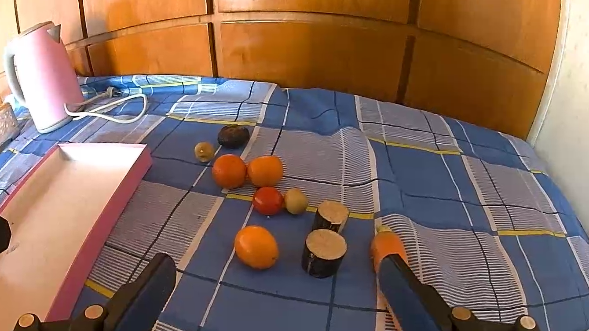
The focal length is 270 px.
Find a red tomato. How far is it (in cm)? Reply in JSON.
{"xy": [268, 201], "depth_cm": 27.2}
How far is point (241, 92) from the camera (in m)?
0.495
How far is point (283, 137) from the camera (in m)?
0.396
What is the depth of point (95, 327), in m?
0.056
